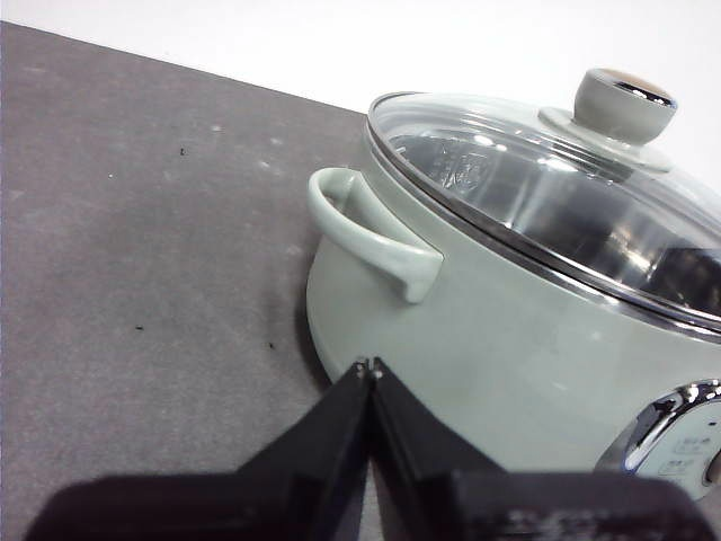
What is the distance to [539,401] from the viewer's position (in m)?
0.20

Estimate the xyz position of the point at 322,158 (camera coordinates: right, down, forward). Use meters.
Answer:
(-0.051, -0.124, 0.562)

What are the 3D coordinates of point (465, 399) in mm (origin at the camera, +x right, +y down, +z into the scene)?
(40, 53, 211)

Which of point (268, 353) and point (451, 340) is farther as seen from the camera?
point (268, 353)

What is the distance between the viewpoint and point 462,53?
0.76 m

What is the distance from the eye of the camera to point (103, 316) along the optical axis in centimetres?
27.6

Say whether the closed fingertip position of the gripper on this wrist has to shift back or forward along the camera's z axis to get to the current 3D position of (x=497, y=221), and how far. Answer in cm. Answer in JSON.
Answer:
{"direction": "forward", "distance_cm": 5.1}

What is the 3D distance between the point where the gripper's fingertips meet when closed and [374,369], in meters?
0.01

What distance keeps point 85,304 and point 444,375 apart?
19.9cm

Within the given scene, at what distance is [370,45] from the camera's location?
725 millimetres

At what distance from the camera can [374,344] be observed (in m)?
0.23

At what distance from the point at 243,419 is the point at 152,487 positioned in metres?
0.20

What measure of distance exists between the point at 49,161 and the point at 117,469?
272mm

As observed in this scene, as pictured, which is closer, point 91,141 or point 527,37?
point 91,141

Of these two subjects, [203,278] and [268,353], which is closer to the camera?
[268,353]

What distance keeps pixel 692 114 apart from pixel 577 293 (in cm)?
93.9

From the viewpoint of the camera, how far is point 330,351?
0.26 meters

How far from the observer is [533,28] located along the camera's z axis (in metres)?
0.76

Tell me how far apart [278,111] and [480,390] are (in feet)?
1.75

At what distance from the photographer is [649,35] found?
0.81 meters

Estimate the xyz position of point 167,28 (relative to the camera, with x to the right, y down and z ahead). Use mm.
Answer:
(-256, -308, 653)

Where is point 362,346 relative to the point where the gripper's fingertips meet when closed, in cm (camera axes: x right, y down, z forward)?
(-0.3, 0.9, 10.7)

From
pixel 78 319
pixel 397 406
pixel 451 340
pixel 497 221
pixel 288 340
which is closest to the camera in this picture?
pixel 397 406

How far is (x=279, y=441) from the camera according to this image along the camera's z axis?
0.291 ft

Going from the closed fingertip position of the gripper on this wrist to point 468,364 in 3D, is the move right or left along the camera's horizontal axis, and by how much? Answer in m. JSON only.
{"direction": "right", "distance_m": 0.040}

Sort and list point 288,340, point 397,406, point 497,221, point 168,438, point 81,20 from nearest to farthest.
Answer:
point 397,406
point 497,221
point 168,438
point 288,340
point 81,20

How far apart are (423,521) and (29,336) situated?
0.25m
